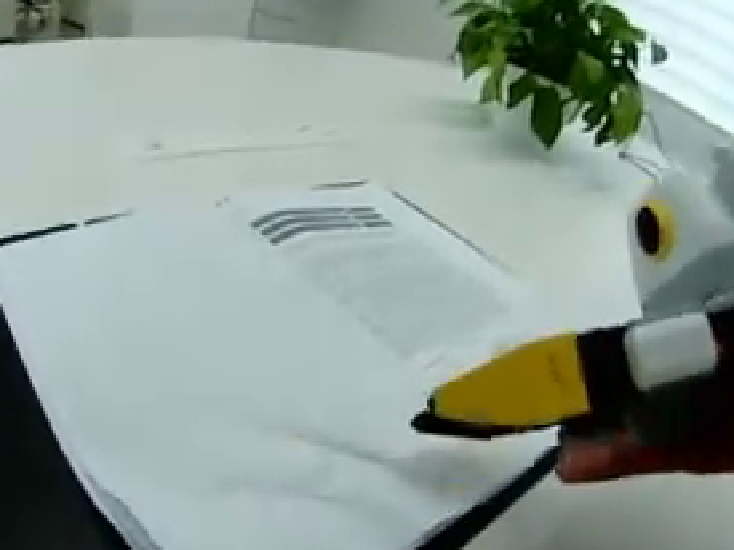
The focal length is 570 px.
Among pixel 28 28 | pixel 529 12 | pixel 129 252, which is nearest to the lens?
pixel 129 252

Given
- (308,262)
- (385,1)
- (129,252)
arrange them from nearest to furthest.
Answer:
1. (129,252)
2. (308,262)
3. (385,1)

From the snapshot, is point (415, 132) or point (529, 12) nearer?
point (415, 132)

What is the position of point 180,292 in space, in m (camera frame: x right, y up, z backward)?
(-0.112, -0.010, -0.326)

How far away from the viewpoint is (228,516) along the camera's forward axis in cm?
21.0

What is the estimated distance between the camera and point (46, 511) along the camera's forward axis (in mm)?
185

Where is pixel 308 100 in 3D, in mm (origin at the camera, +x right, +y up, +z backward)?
(-79, 261, -809)

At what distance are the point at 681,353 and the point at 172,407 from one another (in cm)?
22.1

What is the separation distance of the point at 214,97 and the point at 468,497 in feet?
2.062

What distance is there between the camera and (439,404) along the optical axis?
0.672 feet

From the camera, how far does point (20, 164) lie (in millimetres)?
426

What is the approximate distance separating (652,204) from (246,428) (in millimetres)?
216

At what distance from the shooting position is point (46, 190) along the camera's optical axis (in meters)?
0.397

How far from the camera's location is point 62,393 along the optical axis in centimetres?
23.7

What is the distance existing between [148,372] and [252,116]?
477 mm

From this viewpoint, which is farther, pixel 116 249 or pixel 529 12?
pixel 529 12

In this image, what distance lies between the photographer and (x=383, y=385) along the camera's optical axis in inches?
11.92

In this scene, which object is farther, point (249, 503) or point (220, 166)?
point (220, 166)

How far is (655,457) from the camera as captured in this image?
203 millimetres

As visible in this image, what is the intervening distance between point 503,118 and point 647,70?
179.7 centimetres

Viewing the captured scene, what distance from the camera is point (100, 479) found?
205mm

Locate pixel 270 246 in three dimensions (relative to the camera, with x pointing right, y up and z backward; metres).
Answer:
(-0.067, 0.020, -0.394)

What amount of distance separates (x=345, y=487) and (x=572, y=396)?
0.367ft
